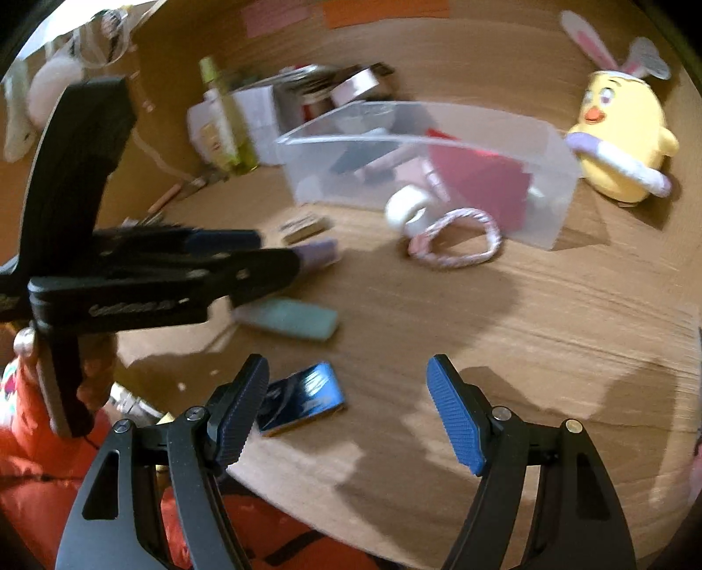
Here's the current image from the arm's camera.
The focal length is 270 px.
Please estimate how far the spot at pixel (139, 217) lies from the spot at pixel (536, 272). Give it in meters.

Roughly 0.567 meters

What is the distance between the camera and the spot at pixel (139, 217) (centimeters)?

Roughly 37.3 centimeters

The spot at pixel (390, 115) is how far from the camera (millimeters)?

Roughly 296 millimeters

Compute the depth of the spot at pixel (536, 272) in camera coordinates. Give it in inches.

Roughly 6.4 inches

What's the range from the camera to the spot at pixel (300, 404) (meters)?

Roughly 0.132 meters

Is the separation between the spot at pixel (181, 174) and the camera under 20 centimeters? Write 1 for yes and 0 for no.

0

